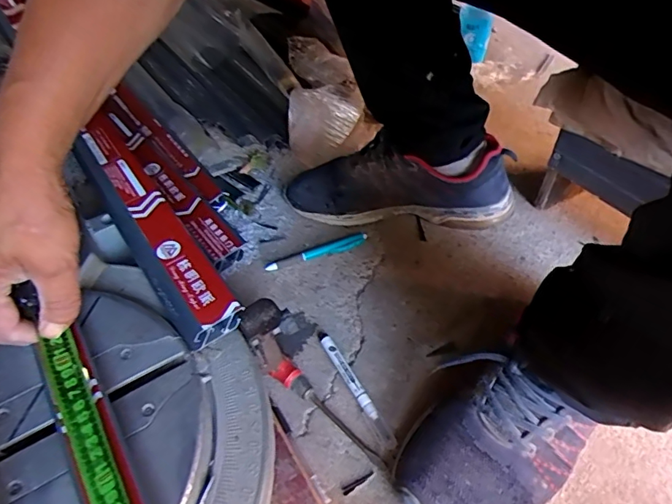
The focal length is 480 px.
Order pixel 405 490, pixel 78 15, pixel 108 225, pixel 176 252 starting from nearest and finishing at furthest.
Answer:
pixel 78 15 → pixel 405 490 → pixel 176 252 → pixel 108 225

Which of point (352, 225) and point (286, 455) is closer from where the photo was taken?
point (286, 455)

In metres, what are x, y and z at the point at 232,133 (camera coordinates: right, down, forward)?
(-0.162, -0.184, 0.745)

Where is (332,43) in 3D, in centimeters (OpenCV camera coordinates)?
(-0.6, -36.1, 83.6)

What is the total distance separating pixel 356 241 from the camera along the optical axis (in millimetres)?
609

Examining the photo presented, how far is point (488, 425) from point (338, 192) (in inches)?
12.55

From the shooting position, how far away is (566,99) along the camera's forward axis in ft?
1.638

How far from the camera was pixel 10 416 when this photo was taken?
14.12 inches

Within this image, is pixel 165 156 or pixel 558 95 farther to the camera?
pixel 165 156

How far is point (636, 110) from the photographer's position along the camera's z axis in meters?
0.458

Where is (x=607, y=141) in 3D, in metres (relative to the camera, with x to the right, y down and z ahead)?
(0.267, -0.109, 0.487)

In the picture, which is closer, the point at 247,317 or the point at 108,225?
the point at 247,317

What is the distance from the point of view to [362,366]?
0.500 m

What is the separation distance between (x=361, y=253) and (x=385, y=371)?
161mm

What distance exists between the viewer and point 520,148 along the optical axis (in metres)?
0.735

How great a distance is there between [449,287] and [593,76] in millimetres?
263

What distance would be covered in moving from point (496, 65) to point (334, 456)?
27.95 inches

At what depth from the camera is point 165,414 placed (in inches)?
14.19

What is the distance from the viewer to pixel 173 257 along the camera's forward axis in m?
0.441

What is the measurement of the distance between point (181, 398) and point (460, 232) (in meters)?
0.401

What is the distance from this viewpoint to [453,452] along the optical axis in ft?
1.308

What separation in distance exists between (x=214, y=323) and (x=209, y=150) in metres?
0.367

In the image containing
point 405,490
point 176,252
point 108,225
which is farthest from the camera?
point 108,225
